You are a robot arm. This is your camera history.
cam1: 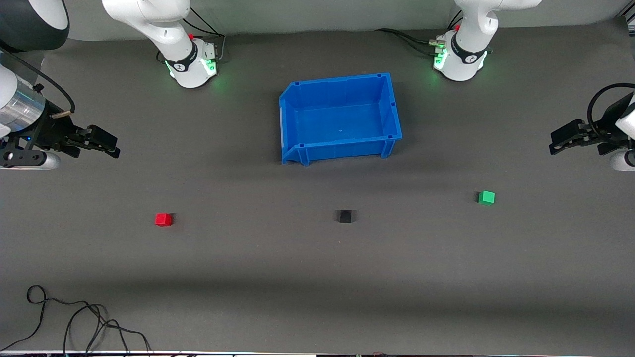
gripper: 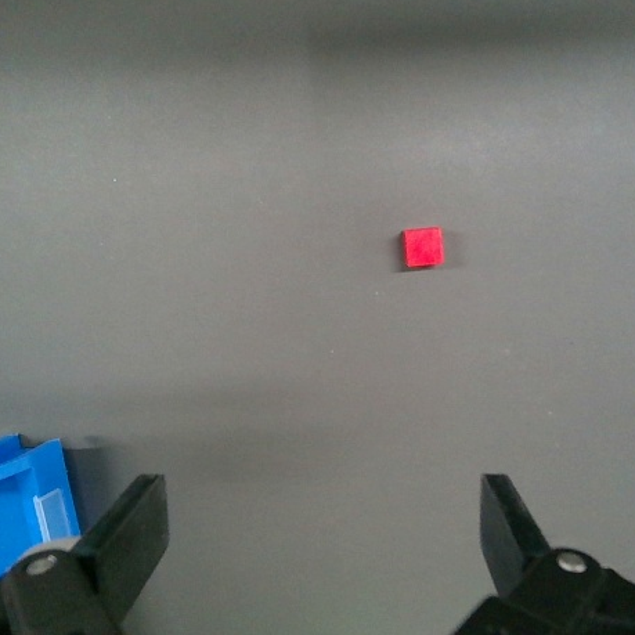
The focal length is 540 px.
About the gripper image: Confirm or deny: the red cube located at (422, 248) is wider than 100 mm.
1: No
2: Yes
1: No
